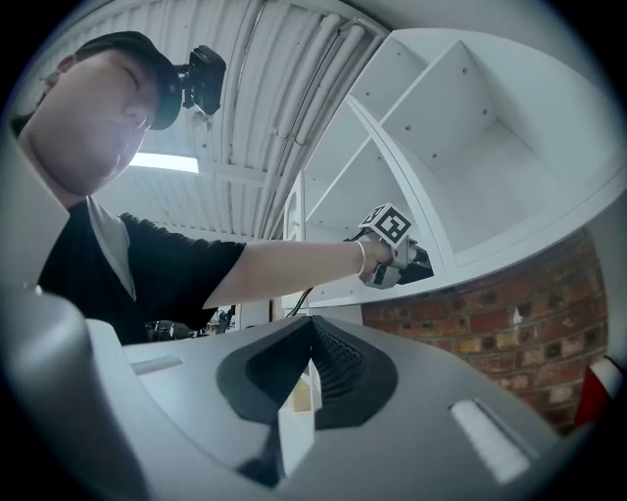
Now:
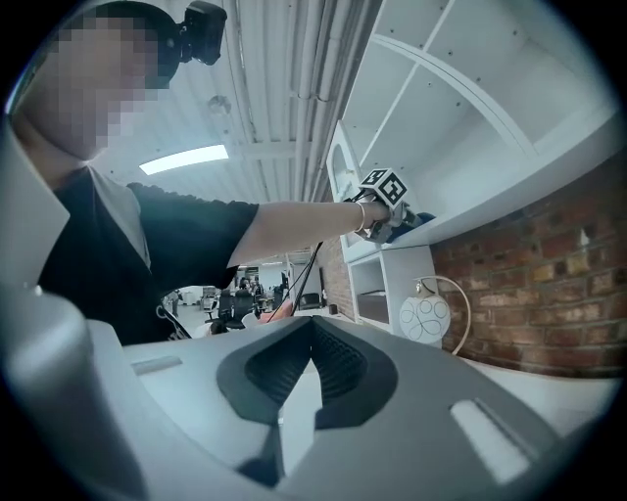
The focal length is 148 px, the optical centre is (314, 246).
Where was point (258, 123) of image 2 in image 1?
[236, 147]
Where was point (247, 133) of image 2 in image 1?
[224, 153]
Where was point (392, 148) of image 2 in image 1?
[337, 210]
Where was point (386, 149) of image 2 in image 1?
[331, 210]
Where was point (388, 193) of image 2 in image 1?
moved
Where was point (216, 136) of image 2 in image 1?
[192, 148]
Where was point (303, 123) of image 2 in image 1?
[275, 160]
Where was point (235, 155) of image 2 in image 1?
[206, 171]
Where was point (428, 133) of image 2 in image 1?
[373, 201]
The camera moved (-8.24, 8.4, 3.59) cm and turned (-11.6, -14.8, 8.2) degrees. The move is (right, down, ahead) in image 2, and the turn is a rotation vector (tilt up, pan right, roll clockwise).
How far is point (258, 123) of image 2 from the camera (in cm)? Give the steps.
Same point in image 1: (236, 147)
Lens distortion: too large to triangulate
Depth: about 137.9 cm
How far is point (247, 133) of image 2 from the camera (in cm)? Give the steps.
Same point in image 1: (224, 153)
Lens distortion: too large to triangulate
Depth: about 146.1 cm
